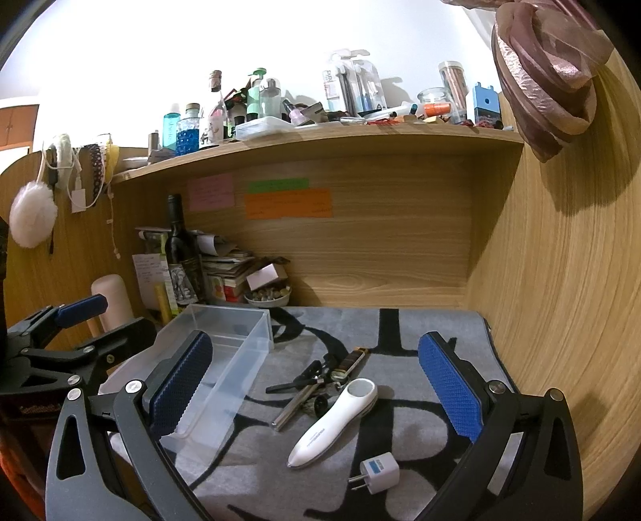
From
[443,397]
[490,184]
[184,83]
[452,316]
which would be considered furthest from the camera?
[184,83]

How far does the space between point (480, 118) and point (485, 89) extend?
0.199 feet

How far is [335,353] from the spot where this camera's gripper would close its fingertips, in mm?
296

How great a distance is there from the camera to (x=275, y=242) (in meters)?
0.586

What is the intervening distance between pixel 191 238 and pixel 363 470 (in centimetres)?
47.8

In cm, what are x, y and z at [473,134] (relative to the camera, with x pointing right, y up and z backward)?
(20.9, 17.2, -24.1)

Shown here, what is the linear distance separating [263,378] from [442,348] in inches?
12.51

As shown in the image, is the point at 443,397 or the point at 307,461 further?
the point at 307,461

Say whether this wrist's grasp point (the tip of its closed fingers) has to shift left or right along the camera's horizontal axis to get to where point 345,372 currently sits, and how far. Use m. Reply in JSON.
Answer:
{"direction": "right", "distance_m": 0.043}

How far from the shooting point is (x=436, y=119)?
0.254 metres

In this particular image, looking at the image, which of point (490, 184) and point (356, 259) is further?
point (356, 259)

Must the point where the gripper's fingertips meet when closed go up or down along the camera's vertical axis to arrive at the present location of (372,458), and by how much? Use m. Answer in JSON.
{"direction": "down", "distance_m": 0.146}

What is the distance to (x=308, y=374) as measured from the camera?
33.5cm

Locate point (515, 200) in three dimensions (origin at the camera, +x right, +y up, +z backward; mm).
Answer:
(307, 101, -276)

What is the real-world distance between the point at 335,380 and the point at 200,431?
206 millimetres

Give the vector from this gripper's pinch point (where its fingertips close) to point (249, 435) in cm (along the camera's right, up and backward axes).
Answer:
(-7.9, -16.8, -11.2)

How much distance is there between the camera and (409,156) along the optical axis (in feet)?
1.500

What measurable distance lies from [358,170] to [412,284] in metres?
0.282

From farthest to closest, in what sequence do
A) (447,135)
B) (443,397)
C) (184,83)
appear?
1. (184,83)
2. (447,135)
3. (443,397)

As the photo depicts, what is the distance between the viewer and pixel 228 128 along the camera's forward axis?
15.09 inches

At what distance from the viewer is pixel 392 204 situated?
19.67 inches

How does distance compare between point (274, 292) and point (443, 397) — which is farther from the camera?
point (274, 292)

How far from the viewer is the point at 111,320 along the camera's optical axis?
1.220 ft

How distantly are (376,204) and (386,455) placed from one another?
0.459 meters

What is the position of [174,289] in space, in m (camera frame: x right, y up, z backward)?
(-0.289, -0.047, -0.452)

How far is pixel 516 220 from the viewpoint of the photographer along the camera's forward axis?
0.914 feet

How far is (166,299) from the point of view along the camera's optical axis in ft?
1.652
